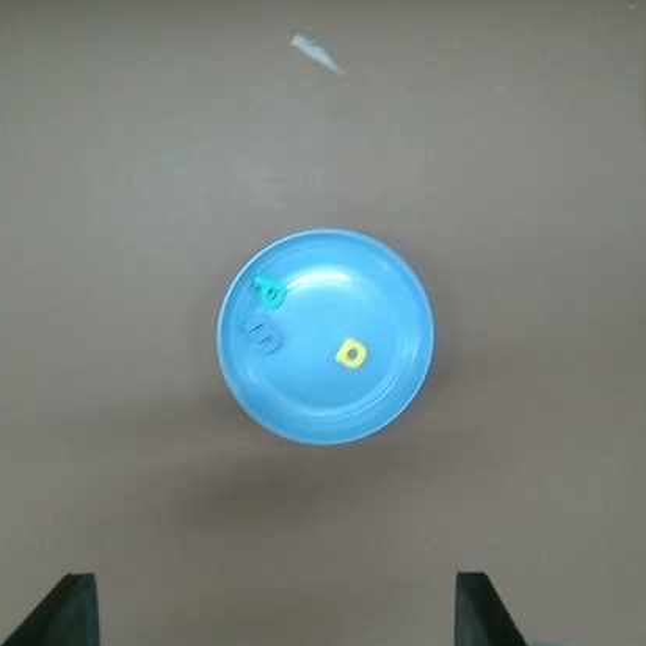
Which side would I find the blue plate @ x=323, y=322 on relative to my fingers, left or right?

right

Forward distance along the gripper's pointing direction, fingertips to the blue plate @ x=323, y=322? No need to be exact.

approximately 0.41 metres

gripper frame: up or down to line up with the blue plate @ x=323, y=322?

up

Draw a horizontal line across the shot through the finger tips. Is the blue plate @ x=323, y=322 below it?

no

